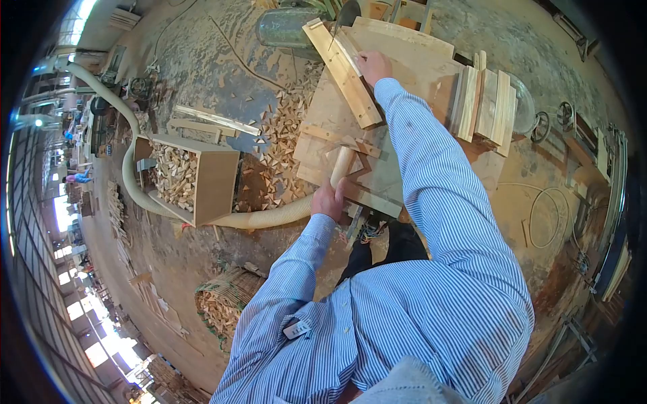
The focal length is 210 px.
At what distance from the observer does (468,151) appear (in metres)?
0.47

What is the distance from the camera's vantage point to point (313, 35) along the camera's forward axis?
1.635 feet

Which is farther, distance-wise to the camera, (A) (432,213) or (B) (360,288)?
(B) (360,288)

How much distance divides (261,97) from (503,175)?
1.98m

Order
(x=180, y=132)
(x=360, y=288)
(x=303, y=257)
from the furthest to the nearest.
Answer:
(x=180, y=132), (x=303, y=257), (x=360, y=288)

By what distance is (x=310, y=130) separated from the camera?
569 mm

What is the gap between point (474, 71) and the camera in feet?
1.11

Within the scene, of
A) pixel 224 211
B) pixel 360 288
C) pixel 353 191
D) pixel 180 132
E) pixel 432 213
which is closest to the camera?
pixel 432 213

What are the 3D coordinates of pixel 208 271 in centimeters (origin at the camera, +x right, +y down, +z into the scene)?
(-135.3, 79.1, 206.0)

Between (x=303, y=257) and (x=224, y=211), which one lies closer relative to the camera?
(x=303, y=257)

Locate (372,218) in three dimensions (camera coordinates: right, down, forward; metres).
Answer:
(0.198, 0.063, 0.845)

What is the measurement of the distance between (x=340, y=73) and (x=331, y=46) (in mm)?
106

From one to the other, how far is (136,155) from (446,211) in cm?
237.6

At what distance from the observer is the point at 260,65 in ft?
4.76

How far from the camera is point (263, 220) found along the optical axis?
150.4 cm

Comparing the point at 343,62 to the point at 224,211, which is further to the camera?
the point at 224,211

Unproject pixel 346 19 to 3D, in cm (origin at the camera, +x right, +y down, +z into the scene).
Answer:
(7.4, -63.7, 50.1)

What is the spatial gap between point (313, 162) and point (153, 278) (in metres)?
3.92

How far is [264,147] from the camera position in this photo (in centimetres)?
153.6

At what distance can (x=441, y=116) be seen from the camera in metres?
0.48

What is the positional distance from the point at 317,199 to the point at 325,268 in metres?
1.18

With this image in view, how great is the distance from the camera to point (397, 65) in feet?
1.56

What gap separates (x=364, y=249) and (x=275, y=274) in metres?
1.04
